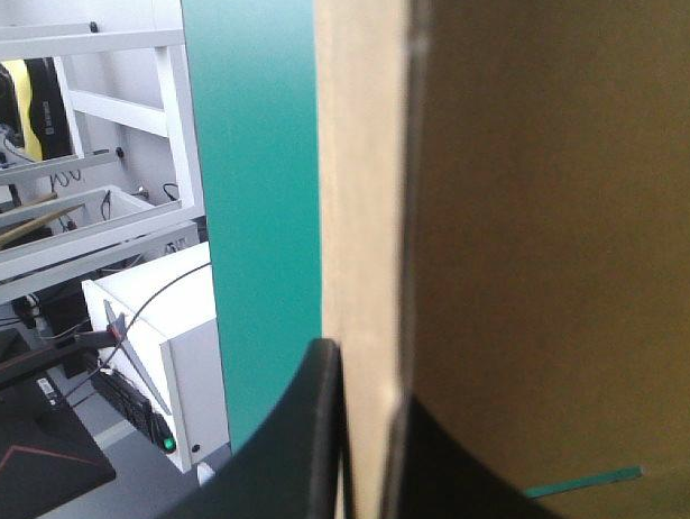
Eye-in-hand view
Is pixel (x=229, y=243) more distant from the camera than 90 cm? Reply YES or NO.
NO.

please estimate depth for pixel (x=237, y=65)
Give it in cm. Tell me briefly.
Pixel (x=237, y=65) appears at a camera distance of 39.6 cm.

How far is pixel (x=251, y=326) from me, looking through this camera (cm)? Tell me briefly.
In camera coordinates, pixel (x=251, y=326) has a depth of 50.8 cm.

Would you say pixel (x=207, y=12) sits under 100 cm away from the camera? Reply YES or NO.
YES.

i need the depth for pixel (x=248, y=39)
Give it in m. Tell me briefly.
Measured from the camera, pixel (x=248, y=39) is 0.377 m away.

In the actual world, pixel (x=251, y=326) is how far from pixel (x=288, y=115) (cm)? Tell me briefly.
From pixel (x=251, y=326) to pixel (x=288, y=115) it is 21.4 cm.

